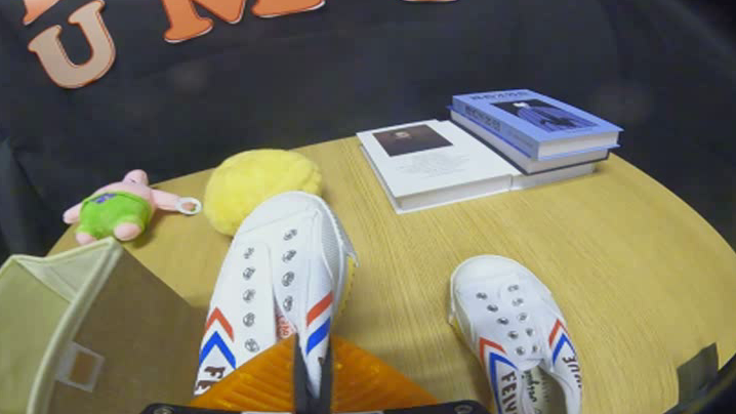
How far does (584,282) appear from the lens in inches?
11.13

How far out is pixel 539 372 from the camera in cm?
19.0

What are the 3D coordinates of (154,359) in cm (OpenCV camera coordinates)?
(-15.7, 13.2, 19.0)

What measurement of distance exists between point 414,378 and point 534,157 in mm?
340

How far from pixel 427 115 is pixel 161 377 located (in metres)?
0.810

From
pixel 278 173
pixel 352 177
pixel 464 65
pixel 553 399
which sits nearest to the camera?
pixel 553 399

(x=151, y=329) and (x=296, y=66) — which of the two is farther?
(x=296, y=66)

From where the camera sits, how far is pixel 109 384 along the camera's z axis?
0.134 m

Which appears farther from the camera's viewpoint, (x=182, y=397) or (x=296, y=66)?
(x=296, y=66)

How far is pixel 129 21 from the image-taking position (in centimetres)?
51.6

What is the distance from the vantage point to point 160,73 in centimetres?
61.8

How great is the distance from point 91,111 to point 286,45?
53.4cm

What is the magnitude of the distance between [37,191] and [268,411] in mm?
1147

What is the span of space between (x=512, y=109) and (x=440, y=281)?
0.375 m

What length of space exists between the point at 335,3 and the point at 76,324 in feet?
2.562

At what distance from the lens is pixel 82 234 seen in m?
0.398

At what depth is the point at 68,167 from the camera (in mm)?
665

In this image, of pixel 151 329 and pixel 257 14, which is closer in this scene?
pixel 151 329

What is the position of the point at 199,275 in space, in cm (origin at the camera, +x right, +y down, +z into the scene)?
(-21.4, 10.0, 38.4)

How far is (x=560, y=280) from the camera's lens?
29.4 centimetres

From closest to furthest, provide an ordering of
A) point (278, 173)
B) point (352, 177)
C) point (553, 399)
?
point (553, 399)
point (278, 173)
point (352, 177)

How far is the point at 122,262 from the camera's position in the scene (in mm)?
191

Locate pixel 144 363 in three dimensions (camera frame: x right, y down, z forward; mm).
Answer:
(-156, 129, 176)
